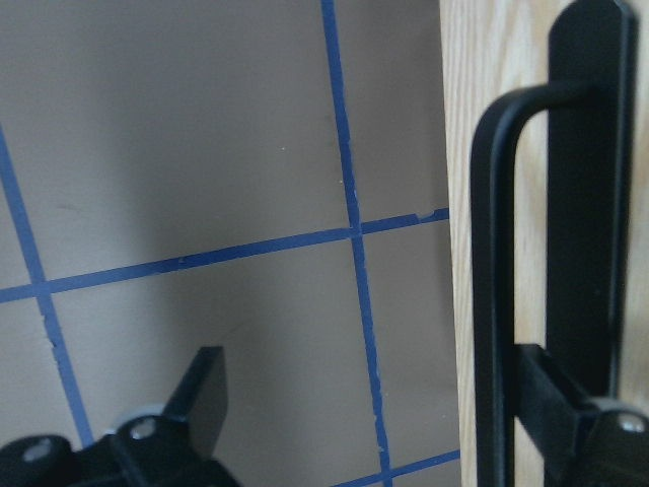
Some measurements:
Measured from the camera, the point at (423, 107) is 0.375 meters away.
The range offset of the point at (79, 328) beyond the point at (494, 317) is 0.215 meters.
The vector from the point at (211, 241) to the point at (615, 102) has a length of 0.281 meters.
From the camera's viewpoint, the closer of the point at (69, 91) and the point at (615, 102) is the point at (615, 102).
